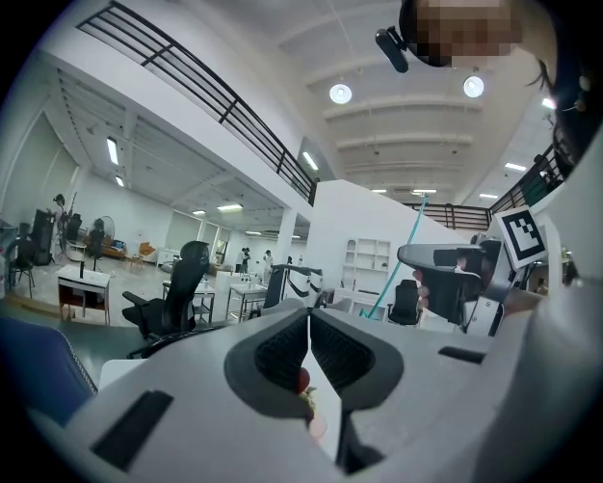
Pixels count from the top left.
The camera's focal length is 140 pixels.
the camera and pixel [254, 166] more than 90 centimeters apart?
yes

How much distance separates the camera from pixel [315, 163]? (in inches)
Roughly 208.7 inches from the viewpoint.

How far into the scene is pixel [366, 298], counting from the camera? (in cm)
That's 246.8 centimeters.

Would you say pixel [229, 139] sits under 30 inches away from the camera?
no

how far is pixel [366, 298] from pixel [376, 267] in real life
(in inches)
27.5 inches or so.

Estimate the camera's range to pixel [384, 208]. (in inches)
Roughly 117.8 inches.

